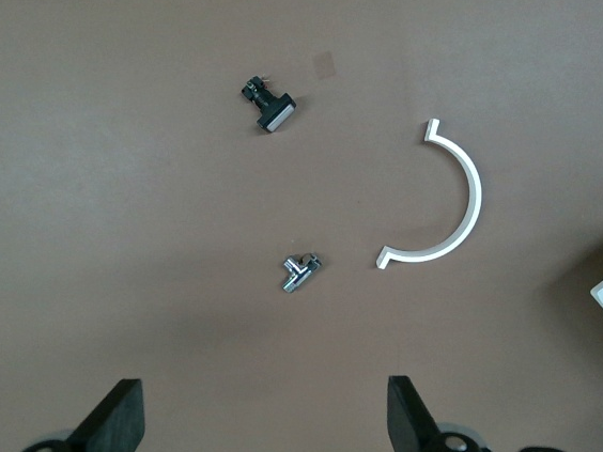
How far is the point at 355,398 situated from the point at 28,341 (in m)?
0.48

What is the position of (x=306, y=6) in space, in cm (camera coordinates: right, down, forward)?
(0.6, -26.6, 50.3)

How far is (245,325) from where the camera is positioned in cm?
57.1

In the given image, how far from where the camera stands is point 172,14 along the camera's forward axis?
51.3cm

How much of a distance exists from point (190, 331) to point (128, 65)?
36.4 centimetres

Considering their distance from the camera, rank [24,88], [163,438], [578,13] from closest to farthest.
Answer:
[578,13]
[24,88]
[163,438]

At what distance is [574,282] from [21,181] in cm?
74.8

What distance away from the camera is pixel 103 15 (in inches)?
20.41

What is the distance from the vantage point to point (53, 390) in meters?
0.61

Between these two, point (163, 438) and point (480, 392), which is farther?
point (163, 438)

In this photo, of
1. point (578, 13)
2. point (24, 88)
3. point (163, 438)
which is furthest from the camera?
point (163, 438)

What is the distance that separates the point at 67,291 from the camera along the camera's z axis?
580mm

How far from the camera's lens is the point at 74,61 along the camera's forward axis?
0.53 meters

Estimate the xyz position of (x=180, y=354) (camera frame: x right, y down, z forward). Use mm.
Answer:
(-173, 183, 584)

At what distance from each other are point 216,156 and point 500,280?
40.3cm

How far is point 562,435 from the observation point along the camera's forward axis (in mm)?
565

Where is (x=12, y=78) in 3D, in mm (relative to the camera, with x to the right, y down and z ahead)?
(-382, -195, 538)

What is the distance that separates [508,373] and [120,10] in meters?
0.69

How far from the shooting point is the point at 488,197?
52.4cm

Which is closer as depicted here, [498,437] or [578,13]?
[578,13]

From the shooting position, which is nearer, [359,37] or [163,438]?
[359,37]

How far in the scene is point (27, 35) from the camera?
0.53 meters

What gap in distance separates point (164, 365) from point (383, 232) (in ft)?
1.19
